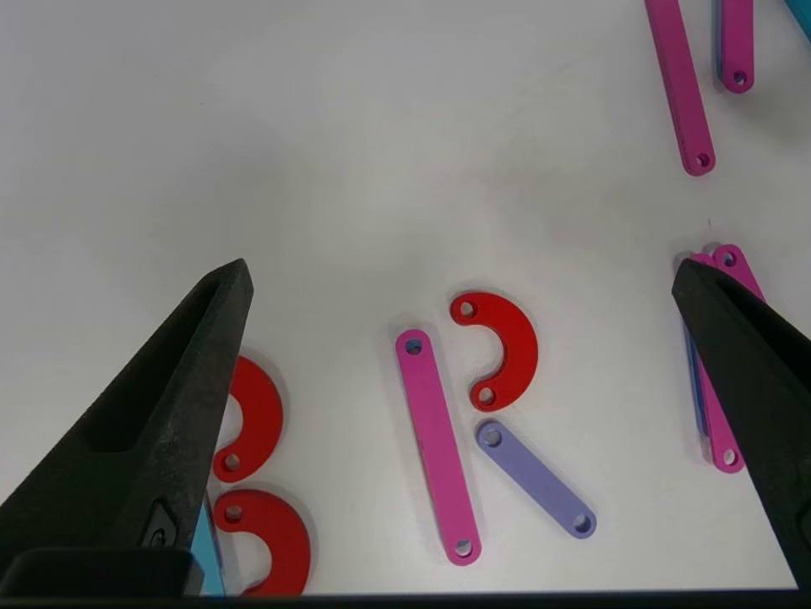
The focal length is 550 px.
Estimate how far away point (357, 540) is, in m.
0.30
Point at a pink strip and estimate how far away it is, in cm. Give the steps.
Position in the image: (427, 407)
Opposite edges: (409, 331), (466, 564)
Size in pixels = sqrt((466 - 409)^2 + (564 - 331)^2) = 240 px
Physical size ≈ 13.2 cm
Distance from the camera = focal length * physical size / size in pixels = 550 * 13.2 / 240 = 30.2 cm
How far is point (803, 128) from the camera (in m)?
0.36
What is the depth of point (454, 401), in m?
0.31
